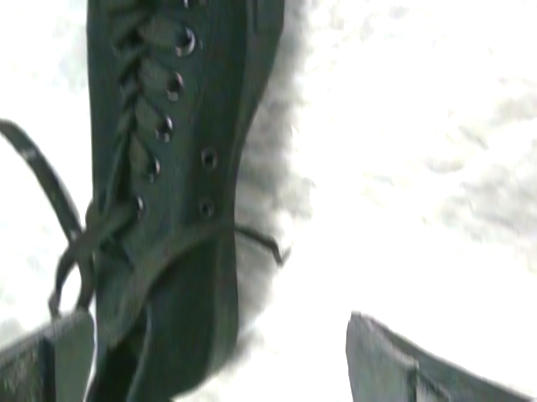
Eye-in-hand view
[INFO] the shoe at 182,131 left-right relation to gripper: Left.
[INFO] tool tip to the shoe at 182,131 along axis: 3.2 inches.
